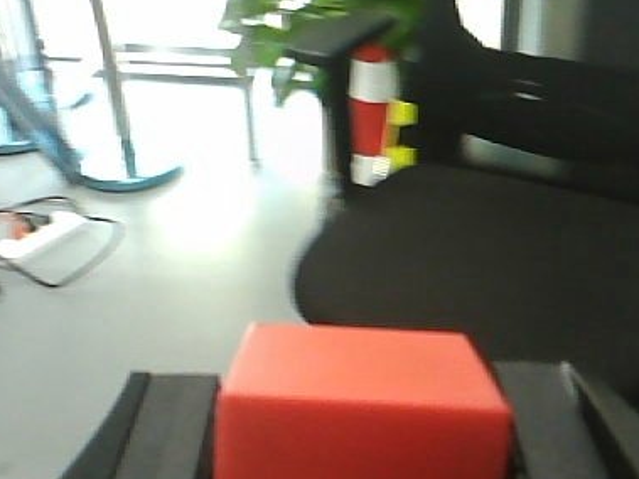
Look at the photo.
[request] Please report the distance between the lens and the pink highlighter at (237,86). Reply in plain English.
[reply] I can't find the pink highlighter in this picture.
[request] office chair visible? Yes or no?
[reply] yes
